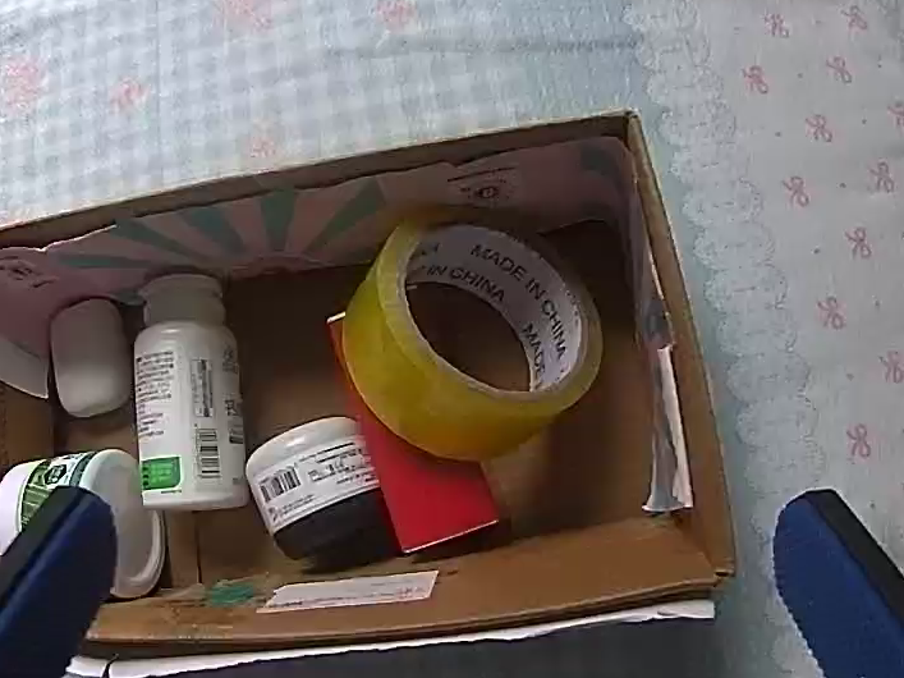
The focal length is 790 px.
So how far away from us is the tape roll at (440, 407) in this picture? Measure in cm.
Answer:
27.5 centimeters
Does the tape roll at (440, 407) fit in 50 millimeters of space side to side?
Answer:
No
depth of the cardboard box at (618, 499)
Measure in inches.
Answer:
12.7 inches
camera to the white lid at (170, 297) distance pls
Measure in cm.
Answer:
34.5 centimeters
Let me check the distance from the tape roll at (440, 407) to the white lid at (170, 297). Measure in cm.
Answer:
14.6 centimeters
